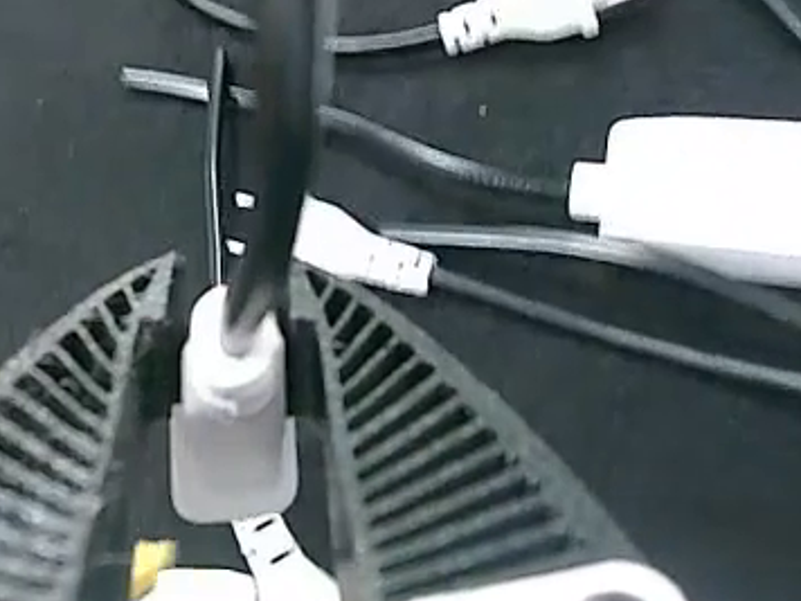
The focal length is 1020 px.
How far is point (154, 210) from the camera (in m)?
0.29
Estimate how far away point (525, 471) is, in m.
0.09
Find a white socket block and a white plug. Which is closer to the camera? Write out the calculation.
White socket block: pixel (748, 199), depth ≈ 21.6 cm
White plug: pixel (541, 3), depth ≈ 26.3 cm
Depths: 21.6 < 26.3
Closer: white socket block
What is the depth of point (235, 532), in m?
0.23
